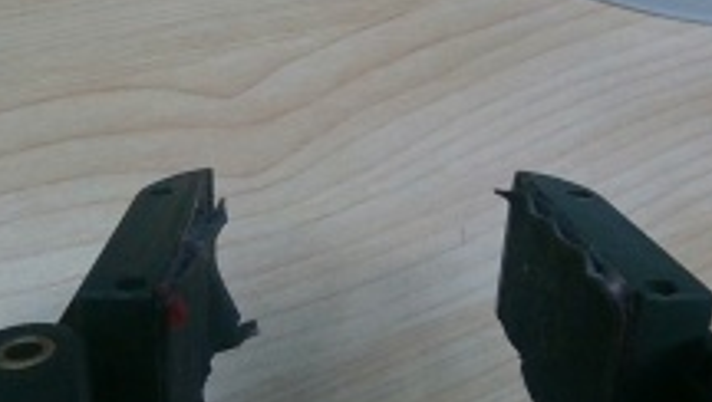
Which has the larger depth value, the surface at column 637, row 100 or the surface at column 238, row 288?
=> the surface at column 637, row 100
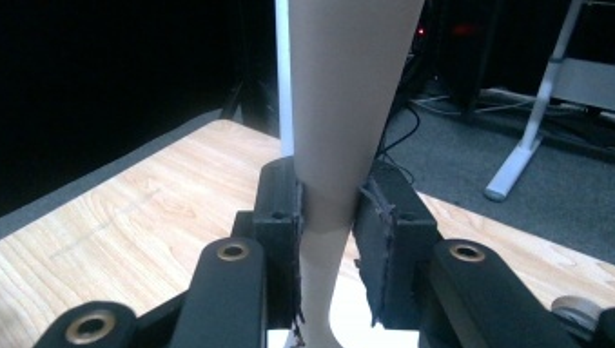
Which has the larger depth value, the surface at column 207, row 2 or the surface at column 160, row 178?
=> the surface at column 207, row 2
